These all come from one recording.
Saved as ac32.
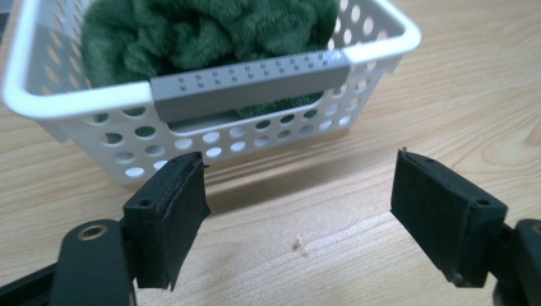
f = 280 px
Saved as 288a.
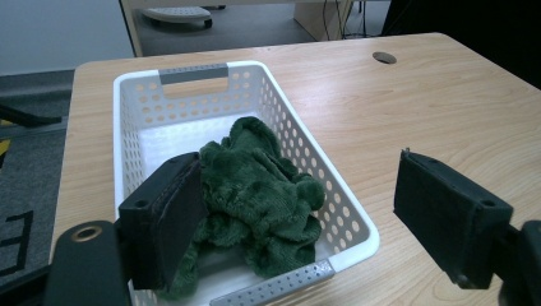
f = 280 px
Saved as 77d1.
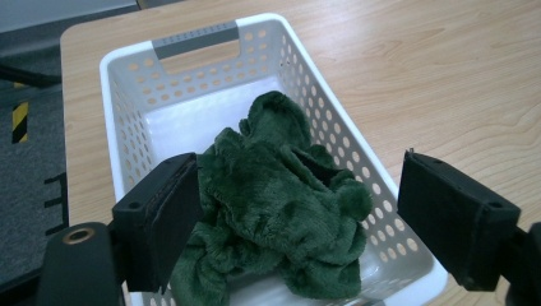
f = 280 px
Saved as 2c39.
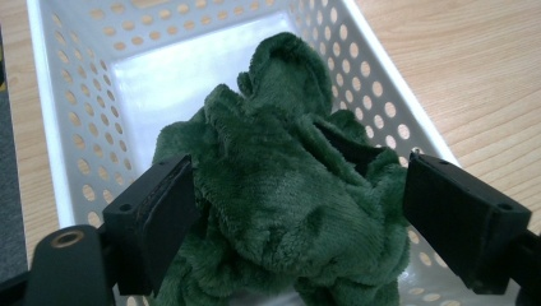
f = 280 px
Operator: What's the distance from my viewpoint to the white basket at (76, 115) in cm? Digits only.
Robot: 14.8
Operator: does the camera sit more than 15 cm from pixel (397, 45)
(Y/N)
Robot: Y.
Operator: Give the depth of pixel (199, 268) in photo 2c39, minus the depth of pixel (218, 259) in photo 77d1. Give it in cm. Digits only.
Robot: -5.6
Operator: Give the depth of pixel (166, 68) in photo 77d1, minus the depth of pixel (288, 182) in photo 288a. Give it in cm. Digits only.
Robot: 5.1
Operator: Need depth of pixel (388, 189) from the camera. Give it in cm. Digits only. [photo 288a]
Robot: 32.3
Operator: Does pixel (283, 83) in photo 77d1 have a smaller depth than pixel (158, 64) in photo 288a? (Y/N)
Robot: Y.
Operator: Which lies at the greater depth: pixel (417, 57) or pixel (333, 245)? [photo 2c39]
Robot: pixel (417, 57)
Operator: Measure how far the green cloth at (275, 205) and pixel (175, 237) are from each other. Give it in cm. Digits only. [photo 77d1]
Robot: 9.3
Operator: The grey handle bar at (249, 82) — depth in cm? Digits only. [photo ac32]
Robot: 10.5
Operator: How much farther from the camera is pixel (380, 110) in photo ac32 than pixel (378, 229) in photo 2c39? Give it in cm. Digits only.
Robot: 8.6
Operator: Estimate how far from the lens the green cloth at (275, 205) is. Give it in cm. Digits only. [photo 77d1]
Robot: 16.6
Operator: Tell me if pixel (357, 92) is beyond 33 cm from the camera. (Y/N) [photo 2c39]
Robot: N.
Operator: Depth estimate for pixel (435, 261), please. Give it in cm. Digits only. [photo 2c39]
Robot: 15.8
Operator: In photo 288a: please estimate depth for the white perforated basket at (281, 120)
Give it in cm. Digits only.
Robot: 31.0
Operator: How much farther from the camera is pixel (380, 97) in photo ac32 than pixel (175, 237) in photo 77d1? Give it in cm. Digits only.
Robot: 13.5
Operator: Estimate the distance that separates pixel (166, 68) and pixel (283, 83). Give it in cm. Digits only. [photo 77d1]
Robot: 12.4
